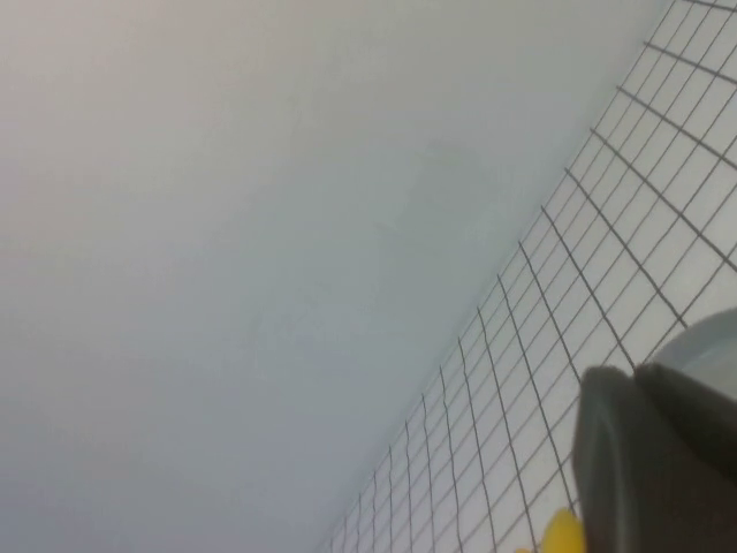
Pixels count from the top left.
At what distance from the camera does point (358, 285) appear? 770 mm.
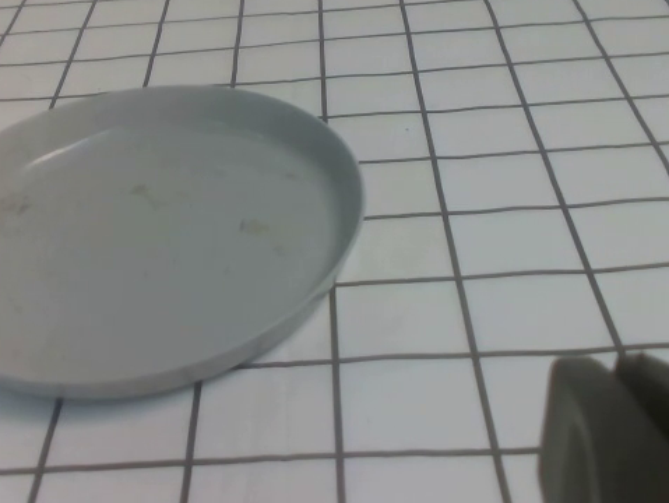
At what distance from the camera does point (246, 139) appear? 378 mm.
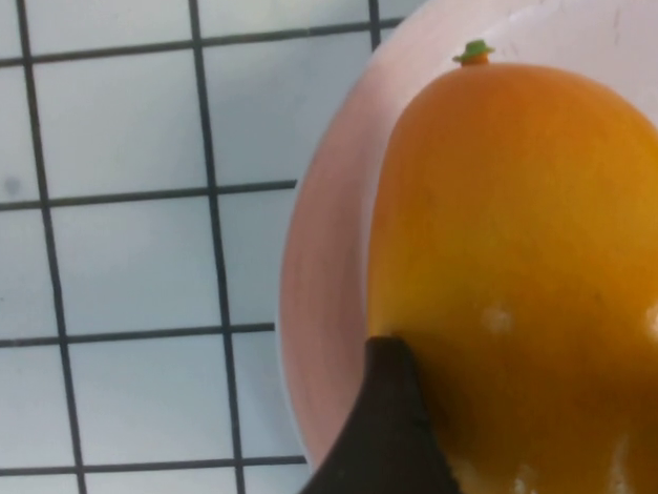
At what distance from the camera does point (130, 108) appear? 176 mm.
